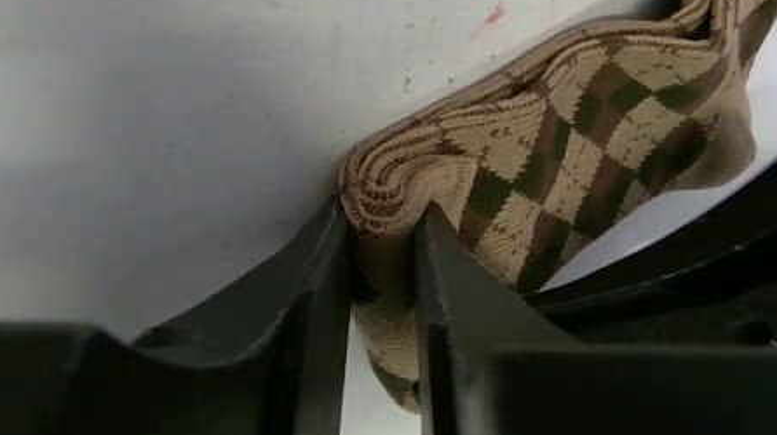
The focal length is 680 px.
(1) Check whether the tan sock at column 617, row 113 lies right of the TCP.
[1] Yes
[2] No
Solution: 1
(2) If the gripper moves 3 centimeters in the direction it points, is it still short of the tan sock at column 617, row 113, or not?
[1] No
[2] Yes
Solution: 2
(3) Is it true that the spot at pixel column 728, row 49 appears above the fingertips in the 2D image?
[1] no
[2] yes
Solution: 2
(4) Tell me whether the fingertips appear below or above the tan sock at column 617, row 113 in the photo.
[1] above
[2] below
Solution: 2
